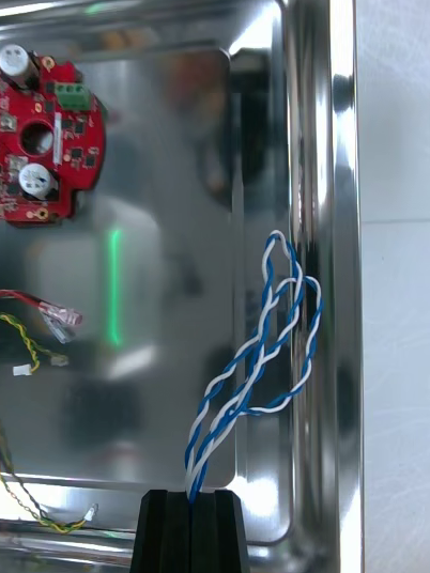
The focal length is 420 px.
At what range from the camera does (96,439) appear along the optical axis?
0.230 meters

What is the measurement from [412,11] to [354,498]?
0.238 meters

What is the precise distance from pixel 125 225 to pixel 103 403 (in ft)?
0.328

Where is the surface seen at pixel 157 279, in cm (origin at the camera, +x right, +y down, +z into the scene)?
(-3.1, -0.4, 22.9)

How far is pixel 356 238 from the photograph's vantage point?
0.618ft

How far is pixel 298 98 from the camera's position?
0.728 feet

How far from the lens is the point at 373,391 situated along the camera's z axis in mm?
215

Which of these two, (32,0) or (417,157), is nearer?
(417,157)

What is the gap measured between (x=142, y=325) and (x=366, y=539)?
6.25 inches

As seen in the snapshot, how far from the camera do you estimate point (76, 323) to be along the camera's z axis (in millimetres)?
232

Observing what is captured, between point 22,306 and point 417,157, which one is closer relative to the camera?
point 417,157

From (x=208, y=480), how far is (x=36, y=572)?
10.4 cm

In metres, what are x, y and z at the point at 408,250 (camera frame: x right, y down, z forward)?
(0.096, -0.018, 0.215)

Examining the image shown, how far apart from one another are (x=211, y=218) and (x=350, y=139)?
0.252ft

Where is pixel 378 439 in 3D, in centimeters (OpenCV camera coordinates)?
(8.2, 7.7, 21.4)

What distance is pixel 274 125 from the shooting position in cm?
22.4

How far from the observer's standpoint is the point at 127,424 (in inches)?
8.99

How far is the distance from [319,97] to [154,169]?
0.297 feet

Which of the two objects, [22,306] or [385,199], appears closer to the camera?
[385,199]

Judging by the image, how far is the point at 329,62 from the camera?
194 mm

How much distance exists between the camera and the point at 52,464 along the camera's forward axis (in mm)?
233
